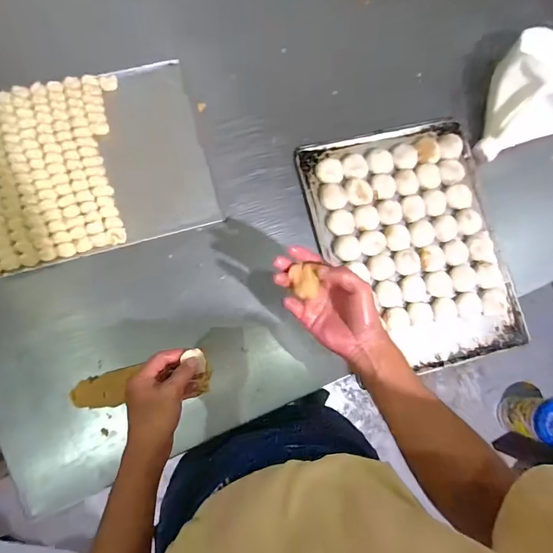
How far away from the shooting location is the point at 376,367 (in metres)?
0.48

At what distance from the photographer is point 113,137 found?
2.538ft

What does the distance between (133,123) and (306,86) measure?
36.5 cm

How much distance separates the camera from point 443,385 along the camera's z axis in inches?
62.23

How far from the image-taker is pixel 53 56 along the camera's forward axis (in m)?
0.86

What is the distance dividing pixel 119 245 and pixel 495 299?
0.71 m

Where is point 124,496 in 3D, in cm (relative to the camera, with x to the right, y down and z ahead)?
(-16.9, 24.7, 39.9)

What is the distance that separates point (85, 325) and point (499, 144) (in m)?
0.89

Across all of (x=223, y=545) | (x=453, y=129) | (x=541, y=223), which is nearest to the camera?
(x=223, y=545)

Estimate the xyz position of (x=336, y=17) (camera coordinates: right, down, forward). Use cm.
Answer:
(13.0, -55.1, 84.6)

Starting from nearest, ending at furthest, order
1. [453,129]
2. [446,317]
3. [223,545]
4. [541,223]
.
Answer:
[223,545] < [446,317] < [453,129] < [541,223]

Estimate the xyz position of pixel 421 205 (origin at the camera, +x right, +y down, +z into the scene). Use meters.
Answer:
(0.276, -0.132, 0.721)

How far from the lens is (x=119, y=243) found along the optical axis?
0.68 metres

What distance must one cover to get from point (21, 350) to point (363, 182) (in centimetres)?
69.6

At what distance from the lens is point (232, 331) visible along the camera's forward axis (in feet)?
2.18

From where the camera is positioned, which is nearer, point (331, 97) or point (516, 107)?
point (516, 107)

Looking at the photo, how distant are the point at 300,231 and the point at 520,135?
44.8cm

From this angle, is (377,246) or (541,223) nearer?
(377,246)

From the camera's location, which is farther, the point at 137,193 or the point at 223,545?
the point at 137,193

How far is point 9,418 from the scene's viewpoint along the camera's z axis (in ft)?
2.02

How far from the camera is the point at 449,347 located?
2.276ft

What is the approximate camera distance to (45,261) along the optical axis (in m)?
0.67

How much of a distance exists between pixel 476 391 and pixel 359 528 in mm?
1524
